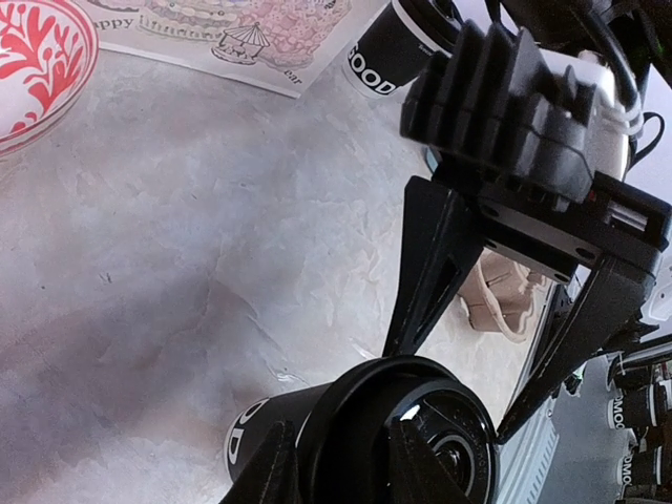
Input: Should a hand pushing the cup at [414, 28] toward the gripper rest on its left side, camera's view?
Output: No
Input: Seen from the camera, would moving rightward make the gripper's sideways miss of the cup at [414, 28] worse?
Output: No
